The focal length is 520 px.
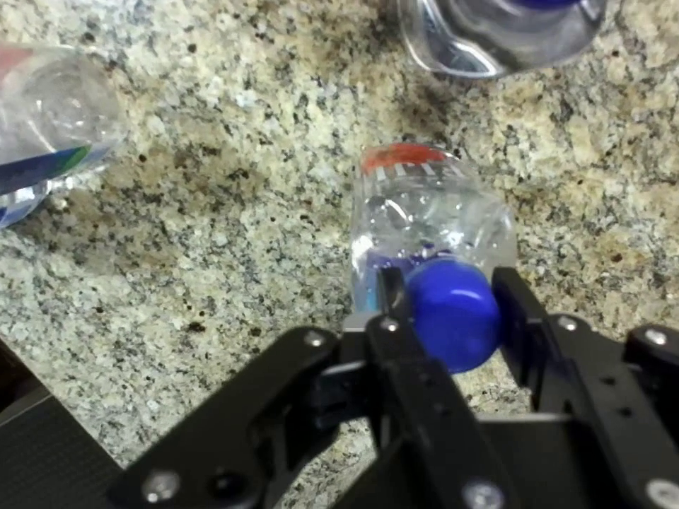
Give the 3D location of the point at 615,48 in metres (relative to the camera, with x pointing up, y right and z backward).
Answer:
(0.117, 0.157, -0.290)

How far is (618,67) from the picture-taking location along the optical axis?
29.3 cm

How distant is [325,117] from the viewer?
314mm

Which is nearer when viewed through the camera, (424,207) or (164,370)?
(424,207)

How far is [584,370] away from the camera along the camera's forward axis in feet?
0.331

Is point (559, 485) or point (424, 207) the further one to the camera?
point (424, 207)

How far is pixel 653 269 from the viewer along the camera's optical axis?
1.088 feet

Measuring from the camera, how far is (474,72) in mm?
176

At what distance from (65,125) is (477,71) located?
196 mm

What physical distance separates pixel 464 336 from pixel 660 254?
0.816ft

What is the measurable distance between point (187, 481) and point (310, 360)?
3.9 centimetres

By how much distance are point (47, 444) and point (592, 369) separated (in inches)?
69.04

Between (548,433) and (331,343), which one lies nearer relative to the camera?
(548,433)

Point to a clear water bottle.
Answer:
(433,204)

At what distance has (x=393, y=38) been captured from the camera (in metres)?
0.296

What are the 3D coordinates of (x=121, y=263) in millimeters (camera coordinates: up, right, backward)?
(-6, -147, -356)

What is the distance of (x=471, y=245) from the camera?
17.9cm

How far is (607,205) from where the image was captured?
32.0cm
